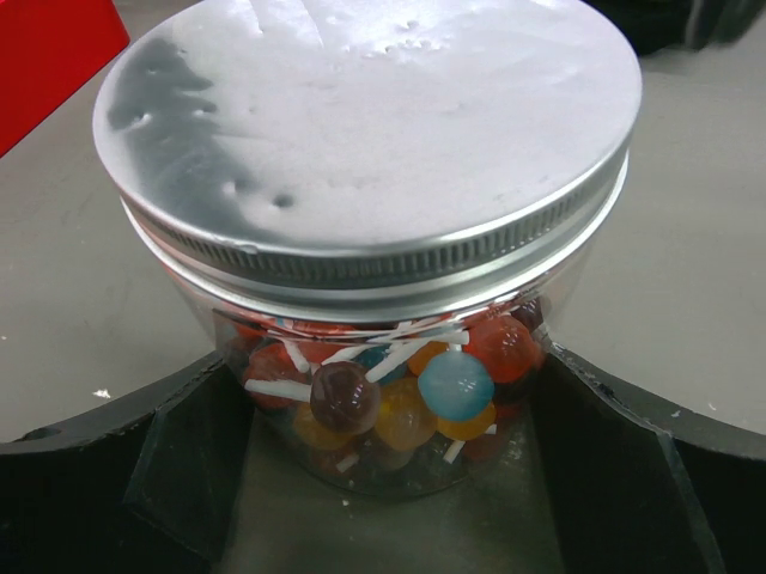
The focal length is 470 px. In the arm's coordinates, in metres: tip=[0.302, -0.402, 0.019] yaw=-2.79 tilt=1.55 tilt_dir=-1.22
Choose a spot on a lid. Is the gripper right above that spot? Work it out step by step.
Lid: pixel (328, 158)
Where the gripper would land: (392, 347)
Error right in the image ≈ -0.001 m
Error up in the image ≈ -0.026 m (as if seen from straight overhead; perspective puts the point's pixel above the landing spot)
Image right, in the arm's axes = (cos(yaw), sin(yaw)) = (cos(-2.79), sin(-2.79)) = (-0.939, -0.344)
Image up, in the arm's axes = (-sin(yaw), cos(yaw)) = (0.344, -0.939)
Move = error right · image right + error up · image up = -0.001 · (-0.939, -0.344) + (-0.026) · (0.344, -0.939) = (-0.008, 0.025) m
Goal = tip + move = (0.302, -0.402) + (-0.008, 0.025) = (0.294, -0.377) m
Distance to move = √((-0.008)² + 0.025²) = 0.026 m
Lined up (within 0.02 m)? 0.026 ≥ 0.02, so no
